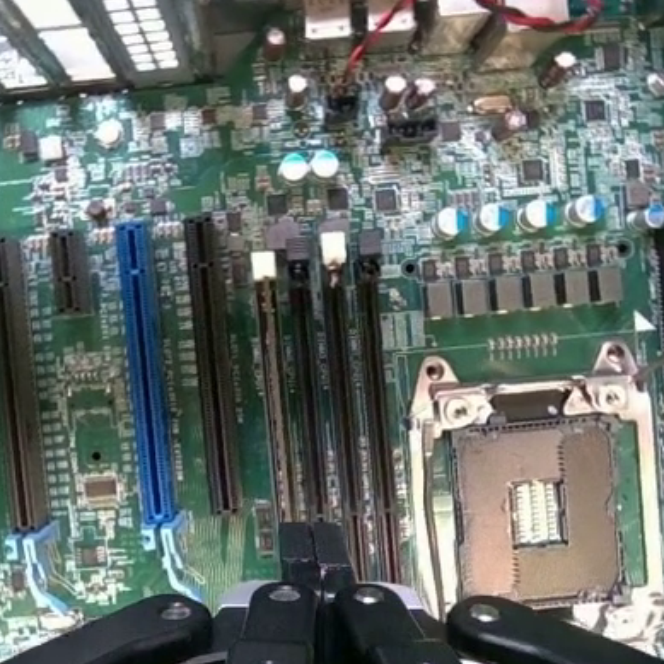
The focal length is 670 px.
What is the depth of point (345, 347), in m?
0.204
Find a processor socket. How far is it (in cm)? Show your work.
Location: (541, 499)
Endpoints: (408, 487), (658, 470)
Apparent size = sqrt((658 - 408)^2 + (487 - 470)^2) = 251 px
True size ≈ 7.8 cm
Distance = focal length * true size / apparent size = 670 * 7.8 / 251 = 20.8 cm
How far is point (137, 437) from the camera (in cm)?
19.8
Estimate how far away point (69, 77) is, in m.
0.198
